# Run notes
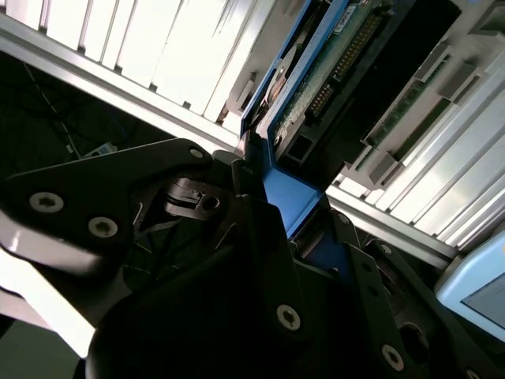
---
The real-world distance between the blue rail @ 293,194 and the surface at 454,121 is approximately 0.308 m.
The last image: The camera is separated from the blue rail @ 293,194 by 0.126 m.
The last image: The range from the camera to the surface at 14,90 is 1.174 m.
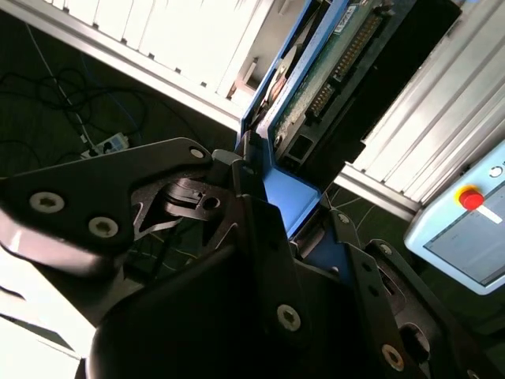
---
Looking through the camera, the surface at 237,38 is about 0.413 m away.
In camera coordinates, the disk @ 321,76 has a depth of 0.125 m.
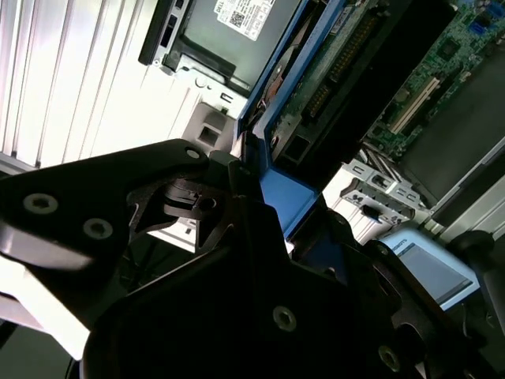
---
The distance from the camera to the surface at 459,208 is 0.329 m.
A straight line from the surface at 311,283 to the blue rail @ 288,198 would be 0.051 m long.
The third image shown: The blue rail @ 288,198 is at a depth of 0.130 m.
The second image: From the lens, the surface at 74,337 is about 0.065 m away.
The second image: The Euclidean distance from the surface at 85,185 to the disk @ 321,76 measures 0.096 m.
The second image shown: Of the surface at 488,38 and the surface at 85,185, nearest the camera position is the surface at 85,185.
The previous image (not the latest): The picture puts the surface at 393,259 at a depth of 0.117 m.
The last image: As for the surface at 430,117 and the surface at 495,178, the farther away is the surface at 430,117.
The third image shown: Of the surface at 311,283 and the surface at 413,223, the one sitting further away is the surface at 413,223.
